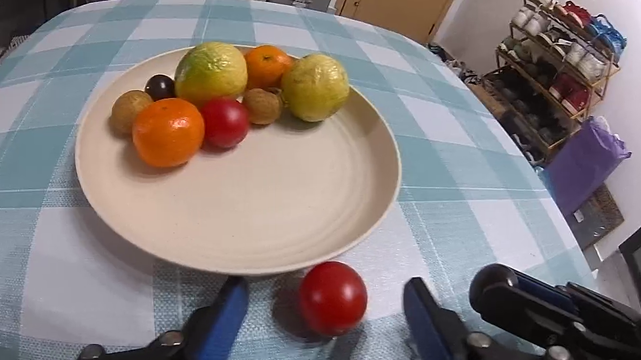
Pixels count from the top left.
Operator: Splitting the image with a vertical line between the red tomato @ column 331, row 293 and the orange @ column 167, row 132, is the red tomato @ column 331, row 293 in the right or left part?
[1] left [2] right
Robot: 2
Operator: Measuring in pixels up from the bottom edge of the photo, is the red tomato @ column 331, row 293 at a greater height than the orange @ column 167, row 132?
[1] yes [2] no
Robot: 2
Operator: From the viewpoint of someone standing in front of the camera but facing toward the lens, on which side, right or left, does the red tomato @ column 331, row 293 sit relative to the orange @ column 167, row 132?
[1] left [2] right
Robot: 1
